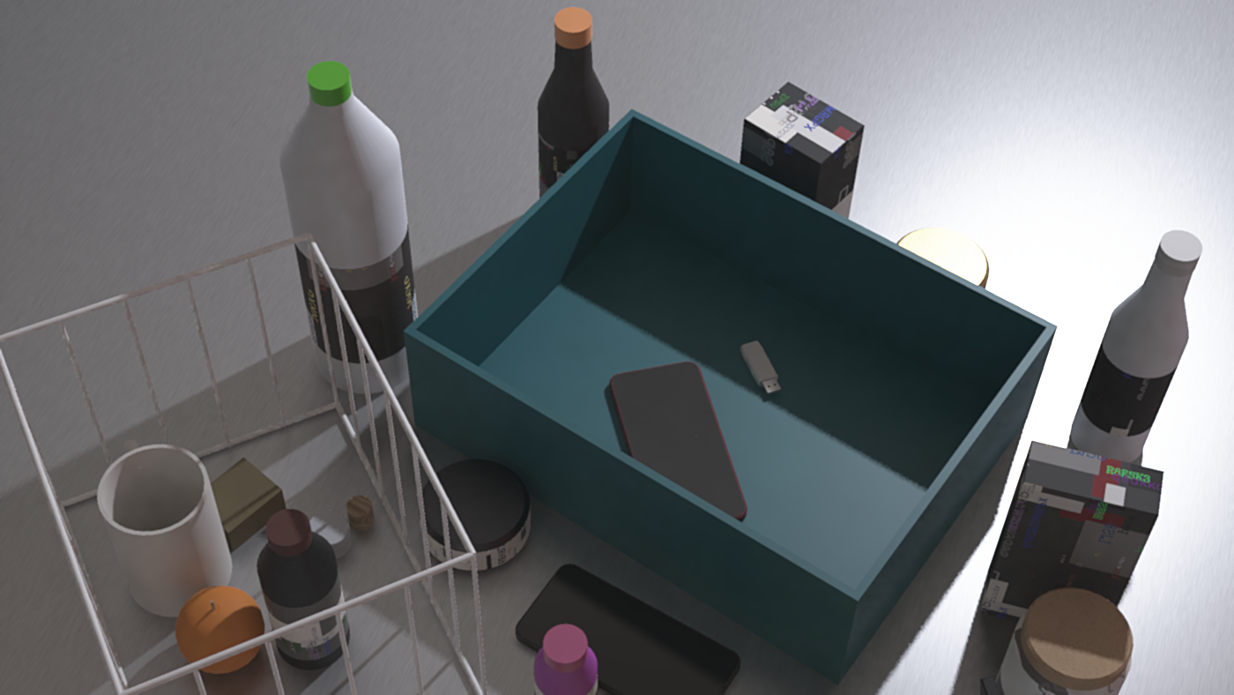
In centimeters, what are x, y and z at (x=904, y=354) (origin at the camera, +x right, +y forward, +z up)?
(24.0, 151.0, -0.6)

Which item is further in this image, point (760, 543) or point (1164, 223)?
point (1164, 223)

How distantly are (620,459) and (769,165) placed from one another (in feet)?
1.135

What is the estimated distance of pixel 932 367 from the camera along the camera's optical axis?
4.916 feet

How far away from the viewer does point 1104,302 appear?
155.9 centimetres

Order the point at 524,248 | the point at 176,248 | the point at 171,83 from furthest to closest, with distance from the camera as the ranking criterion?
the point at 171,83 > the point at 176,248 > the point at 524,248

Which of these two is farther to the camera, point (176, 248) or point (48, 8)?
point (48, 8)

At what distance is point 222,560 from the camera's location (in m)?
1.345

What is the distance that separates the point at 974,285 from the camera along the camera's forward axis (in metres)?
1.409

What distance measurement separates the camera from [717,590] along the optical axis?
1340 mm

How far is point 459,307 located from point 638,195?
0.805 feet

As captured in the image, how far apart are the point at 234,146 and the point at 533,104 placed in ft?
0.917

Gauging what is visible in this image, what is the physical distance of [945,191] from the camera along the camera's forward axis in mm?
1637

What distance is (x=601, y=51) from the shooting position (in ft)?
5.729

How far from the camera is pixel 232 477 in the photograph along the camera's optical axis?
1397 millimetres

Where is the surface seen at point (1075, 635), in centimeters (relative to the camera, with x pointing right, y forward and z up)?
(31.2, 122.9, -19.5)

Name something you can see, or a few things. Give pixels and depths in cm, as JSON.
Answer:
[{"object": "block", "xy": [245, 502], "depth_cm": 138.3}, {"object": "bottle", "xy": [565, 663], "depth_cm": 121.7}]

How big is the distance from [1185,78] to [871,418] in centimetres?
53.4
